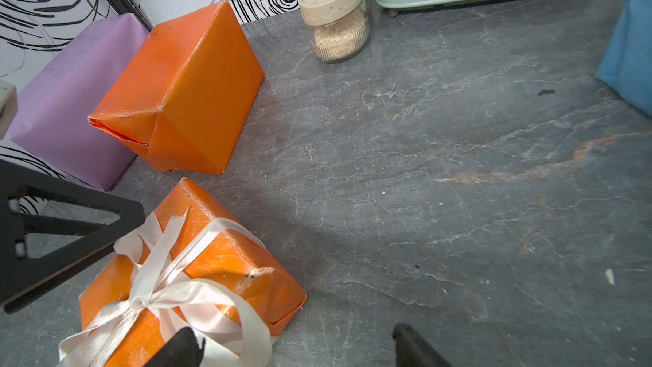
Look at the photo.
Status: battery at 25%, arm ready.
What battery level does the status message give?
25%
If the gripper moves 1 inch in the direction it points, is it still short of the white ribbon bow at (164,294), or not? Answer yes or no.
yes
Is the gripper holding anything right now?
No, there is nothing between the gripper's two finger tips.
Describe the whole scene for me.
Several wrapped packages sit on a dark grey, marbled surface, including two orange ones, a purple one and part of a blue one at the right edge. The nearest orange package is tied with a white ribbon. A glass jar of pale grains stands near the top, and dark gripper parts show at the left and bottom edges.
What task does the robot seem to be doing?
Handling wrapped gift boxes
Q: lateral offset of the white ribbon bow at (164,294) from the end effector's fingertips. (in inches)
left: 3.4 inches
